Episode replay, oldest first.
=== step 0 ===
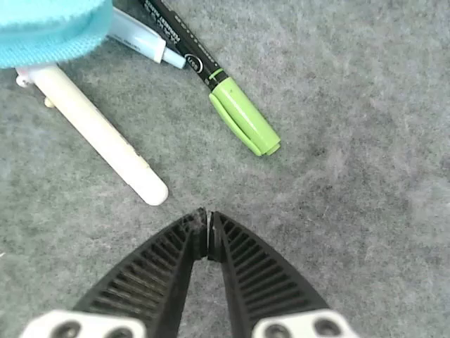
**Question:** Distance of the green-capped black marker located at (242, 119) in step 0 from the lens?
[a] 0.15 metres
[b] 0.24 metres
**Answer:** a

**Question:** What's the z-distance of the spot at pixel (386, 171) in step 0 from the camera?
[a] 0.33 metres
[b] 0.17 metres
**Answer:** b

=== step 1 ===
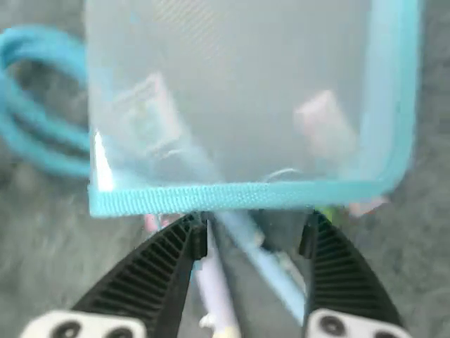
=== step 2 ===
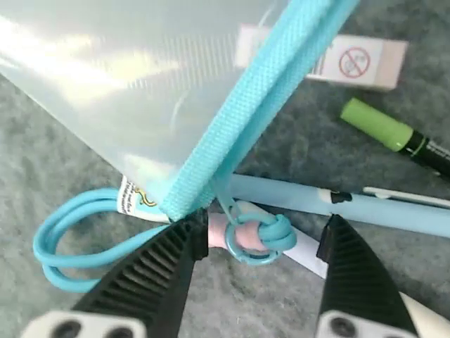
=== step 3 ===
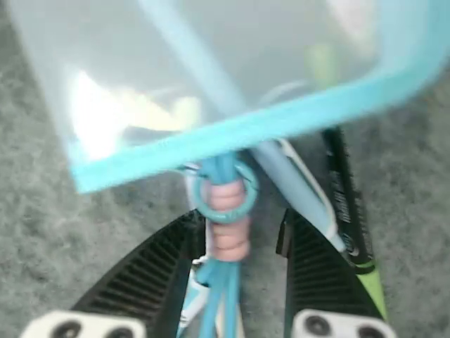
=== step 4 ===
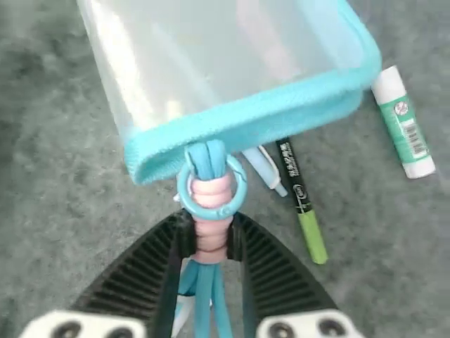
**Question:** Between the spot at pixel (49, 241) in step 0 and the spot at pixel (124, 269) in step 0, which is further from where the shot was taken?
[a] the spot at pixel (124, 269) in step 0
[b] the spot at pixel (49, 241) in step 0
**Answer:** b

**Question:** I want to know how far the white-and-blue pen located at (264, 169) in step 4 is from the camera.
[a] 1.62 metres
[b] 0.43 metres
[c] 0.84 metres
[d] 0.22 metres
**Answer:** d

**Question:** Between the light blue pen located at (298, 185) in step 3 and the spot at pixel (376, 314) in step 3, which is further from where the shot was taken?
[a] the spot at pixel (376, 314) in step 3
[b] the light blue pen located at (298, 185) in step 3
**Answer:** b

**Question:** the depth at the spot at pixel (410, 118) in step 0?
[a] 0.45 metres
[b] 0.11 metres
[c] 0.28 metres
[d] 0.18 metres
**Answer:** d

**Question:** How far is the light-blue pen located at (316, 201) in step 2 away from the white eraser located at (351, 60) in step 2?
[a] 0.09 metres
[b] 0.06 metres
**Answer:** b

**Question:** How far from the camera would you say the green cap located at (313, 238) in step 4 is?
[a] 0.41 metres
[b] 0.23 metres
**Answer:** b

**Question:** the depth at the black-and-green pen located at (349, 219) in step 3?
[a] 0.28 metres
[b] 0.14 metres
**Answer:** b

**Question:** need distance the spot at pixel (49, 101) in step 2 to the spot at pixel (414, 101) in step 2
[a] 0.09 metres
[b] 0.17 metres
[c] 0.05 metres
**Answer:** b

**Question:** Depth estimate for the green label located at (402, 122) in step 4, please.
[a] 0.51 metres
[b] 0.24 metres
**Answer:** b

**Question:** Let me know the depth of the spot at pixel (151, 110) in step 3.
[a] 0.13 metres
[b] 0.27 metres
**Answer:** a

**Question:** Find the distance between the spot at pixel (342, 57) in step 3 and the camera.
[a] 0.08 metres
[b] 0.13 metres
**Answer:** b

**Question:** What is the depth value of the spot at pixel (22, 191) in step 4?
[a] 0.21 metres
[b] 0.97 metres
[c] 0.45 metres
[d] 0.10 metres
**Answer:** a

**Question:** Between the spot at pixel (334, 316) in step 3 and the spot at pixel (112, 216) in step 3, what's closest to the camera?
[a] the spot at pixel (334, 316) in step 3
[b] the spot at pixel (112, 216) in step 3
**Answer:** a

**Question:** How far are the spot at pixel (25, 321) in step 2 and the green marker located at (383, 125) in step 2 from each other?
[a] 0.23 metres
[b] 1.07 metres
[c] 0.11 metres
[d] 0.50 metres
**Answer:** a

